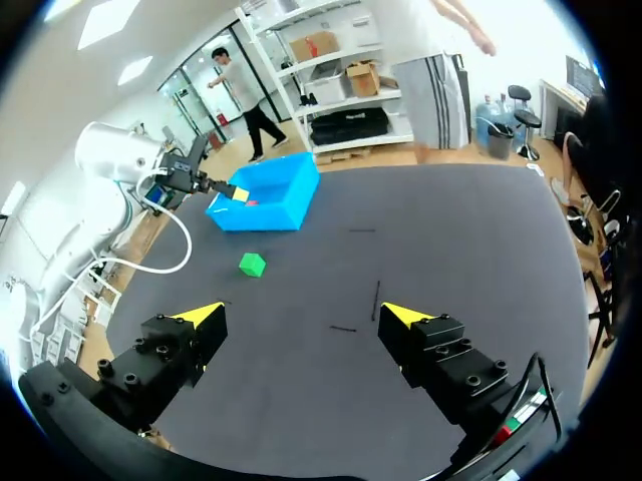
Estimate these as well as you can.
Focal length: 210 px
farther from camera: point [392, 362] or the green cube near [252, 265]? the green cube near [252, 265]
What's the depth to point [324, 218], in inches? 15.6 inches
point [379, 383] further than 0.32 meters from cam no
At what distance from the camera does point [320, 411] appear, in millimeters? 186 millimeters
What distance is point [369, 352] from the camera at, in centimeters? 21.9 centimeters
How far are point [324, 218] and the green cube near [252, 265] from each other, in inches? 6.2 inches
